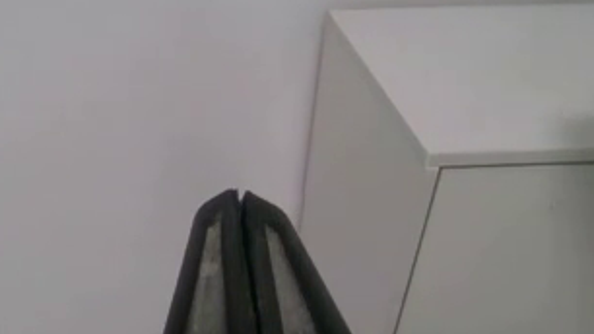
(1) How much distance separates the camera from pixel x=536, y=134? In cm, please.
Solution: 42.3 cm.
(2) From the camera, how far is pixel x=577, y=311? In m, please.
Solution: 0.501 m.
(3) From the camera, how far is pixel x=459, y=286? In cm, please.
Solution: 45.2 cm.
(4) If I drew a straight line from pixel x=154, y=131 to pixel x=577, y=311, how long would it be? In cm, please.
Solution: 40.9 cm.
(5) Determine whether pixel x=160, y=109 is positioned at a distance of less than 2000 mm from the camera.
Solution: Yes.
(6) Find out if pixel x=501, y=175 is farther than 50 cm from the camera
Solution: No.
